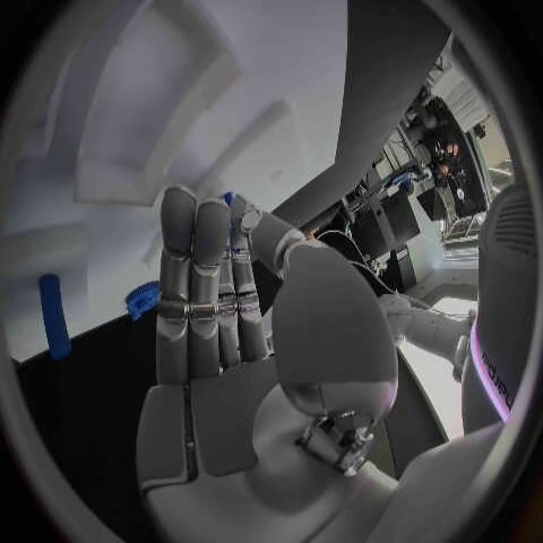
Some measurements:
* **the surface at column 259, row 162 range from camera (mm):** 112
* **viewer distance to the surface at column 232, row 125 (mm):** 71
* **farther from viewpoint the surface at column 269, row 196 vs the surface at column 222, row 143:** surface at column 269, row 196
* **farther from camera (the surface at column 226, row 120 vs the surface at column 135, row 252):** surface at column 135, row 252
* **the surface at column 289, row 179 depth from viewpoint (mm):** 172
